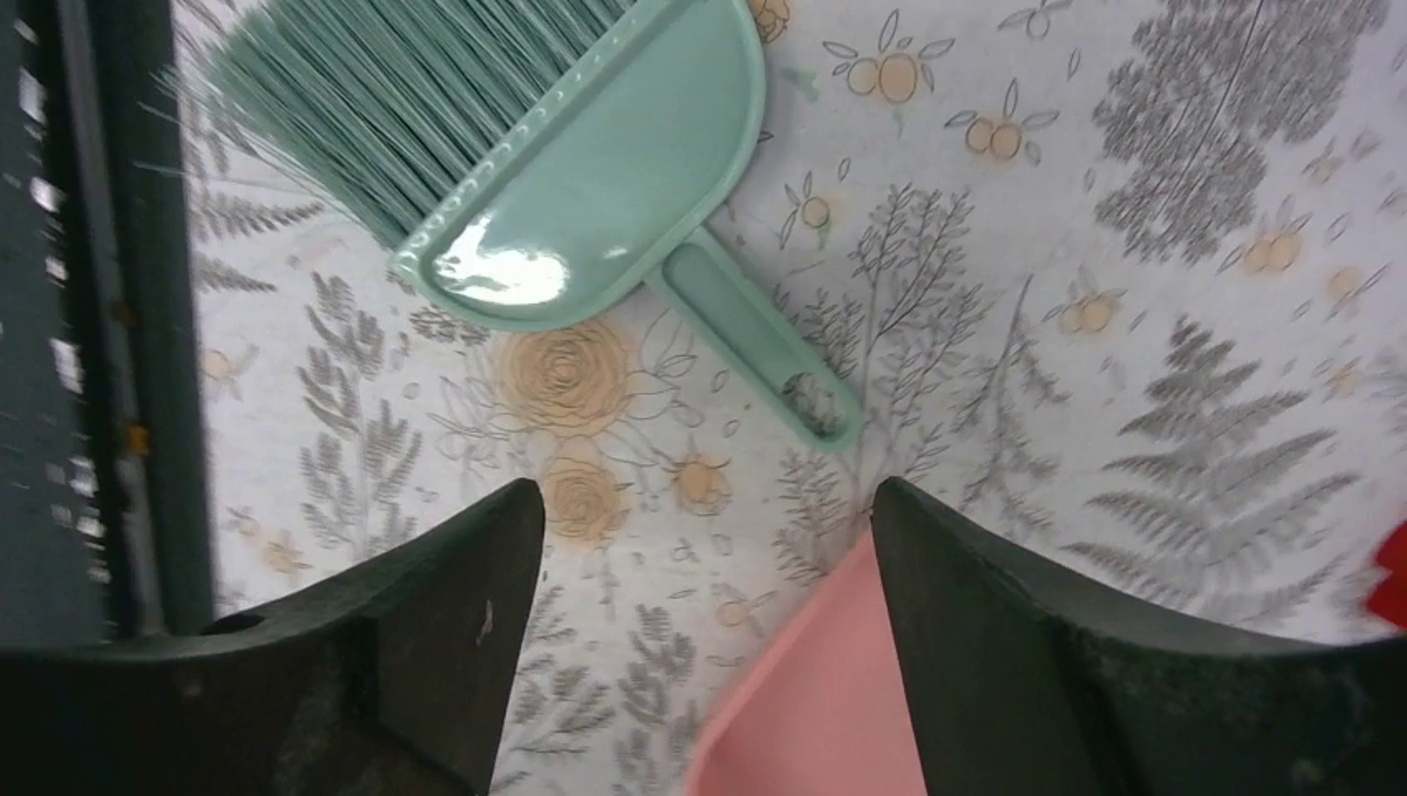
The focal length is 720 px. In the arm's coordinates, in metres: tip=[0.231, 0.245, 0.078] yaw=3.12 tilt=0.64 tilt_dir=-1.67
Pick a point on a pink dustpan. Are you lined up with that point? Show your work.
Pink dustpan: at (808, 733)
Spot straight below the gripper: (696, 409)
Gap right in the picture ≈ 0.039 m
Gap up in the picture ≈ -0.119 m
Picture right, in the arm's axes = (cos(yaw), sin(yaw)) = (cos(3.12), sin(3.12)) = (-1.000, 0.022)
Picture up, in the arm's axes = (-sin(yaw), cos(yaw)) = (-0.022, -1.000)
Move = gap right · picture right + gap up · picture up = 0.039 · (-1.000, 0.022) + (-0.119) · (-0.022, -1.000) = (-0.036, 0.120) m
Goal = tip + move = (0.231, 0.245) + (-0.036, 0.120) = (0.195, 0.365) m
Length of the move = √((-0.036)² + 0.120²) = 0.125 m
Lined up (within 0.02 m)? 0.125 ≥ 0.02, so no
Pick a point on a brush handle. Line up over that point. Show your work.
Brush handle: at (701, 281)
Spot straight below the gripper: (696, 409)
Gap right in the picture ≈ 0.002 m
Gap up in the picture ≈ 0.039 m
Picture right, in the arm's axes = (cos(yaw), sin(yaw)) = (cos(3.12), sin(3.12)) = (-1.000, 0.022)
Picture up, in the arm's axes = (-sin(yaw), cos(yaw)) = (-0.022, -1.000)
Move = gap right · picture right + gap up · picture up = 0.002 · (-1.000, 0.022) + 0.039 · (-0.022, -1.000) = (-0.003, -0.039) m
Goal = tip + move = (0.231, 0.245) + (-0.003, -0.039) = (0.228, 0.206) m
Length of the move = √((-0.003)² + (-0.039)²) = 0.039 m
Lined up already (within 0.02 m)? 0.039 ≥ 0.02, so no
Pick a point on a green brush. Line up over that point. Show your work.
Green brush: at (525, 131)
Spot straight below the gripper: (696, 409)
Gap right in the picture ≈ -0.047 m
Gap up in the picture ≈ 0.081 m
Picture right, in the arm's axes = (cos(yaw), sin(yaw)) = (cos(3.12), sin(3.12)) = (-1.000, 0.022)
Picture up, in the arm's axes = (-sin(yaw), cos(yaw)) = (-0.022, -1.000)
Move = gap right · picture right + gap up · picture up = -0.047 · (-1.000, 0.022) + 0.081 · (-0.022, -1.000) = (0.045, -0.082) m
Goal = tip + move = (0.231, 0.245) + (0.045, -0.082) = (0.276, 0.163) m
Length of the move = √(0.045² + (-0.082)²) = 0.094 m
Lined up already (within 0.02 m)? 0.094 ≥ 0.02, so no
